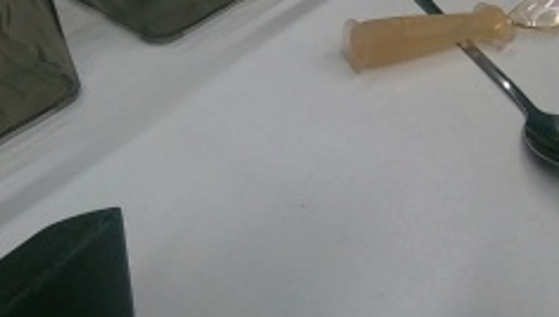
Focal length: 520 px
**Question:** Which one is closer to the lens, the point at x=103, y=277 or the polished steel spoon at x=538, y=117, in this image? Use a full sentence.
**Answer:** For the point at x=103, y=277 versus the polished steel spoon at x=538, y=117, closer to the camera is the point at x=103, y=277.

**Question:** Depth estimate for the point at x=179, y=201, please. A rough figure will do. Use a full sentence.
**Answer:** Relative to the camera, the point at x=179, y=201 sits at a depth of 17 centimetres.

**Question:** What is the distance between the camera and the point at x=467, y=41? A rough figure will do. Use a full sentence.
**Answer:** The distance from the camera to the point at x=467, y=41 is 23 centimetres.

**Question:** What's the depth of the point at x=44, y=313 in this frame? A rough figure will do. Use a full sentence.
**Answer:** The point at x=44, y=313 has a depth from the camera of 7 centimetres.

**Question:** Is the point at x=227, y=208 nearer to the camera than the point at x=60, y=1, or the other way round? Use a full sentence.
**Answer:** From the camera's viewpoint, the closer of the point at x=60, y=1 and the point at x=227, y=208 is the point at x=227, y=208.

**Question:** How much is the distance from the polished steel spoon at x=538, y=117 to the point at x=495, y=239? A rough figure will do. Use a full sentence.
**Answer:** The distance of the polished steel spoon at x=538, y=117 from the point at x=495, y=239 is about 6 centimetres.

**Question:** From the camera's point of view, is the point at x=495, y=239 more than 22 centimetres away? Write 1 for yes and 0 for no.
**Answer:** 0

**Question:** How far is it from the point at x=60, y=1 over to the point at x=44, y=313? A rough figure will do. Use a full sentence.
**Answer:** The actual distance between the point at x=60, y=1 and the point at x=44, y=313 is close to 22 centimetres.

